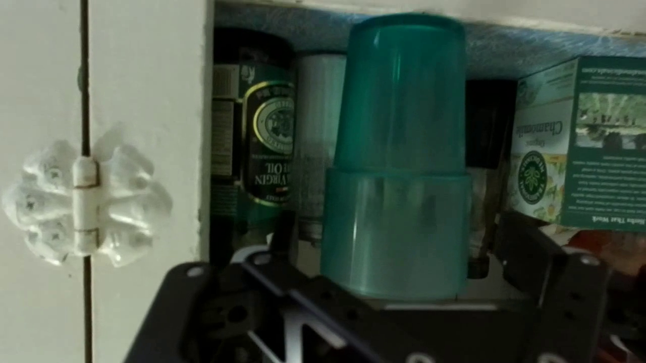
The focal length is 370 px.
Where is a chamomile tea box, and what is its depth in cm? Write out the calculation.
Position in the image: (577, 173)
Edge pixels: (576, 59), (576, 226)
Size in pixels = 226 - 59 = 167 px
True size ≈ 11.0 cm
Depth = focal length × true size / size in pixels = 370 × 11.0 / 167 = 24.4 cm
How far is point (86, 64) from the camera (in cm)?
15.0
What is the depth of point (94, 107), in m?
0.152
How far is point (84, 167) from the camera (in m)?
0.149
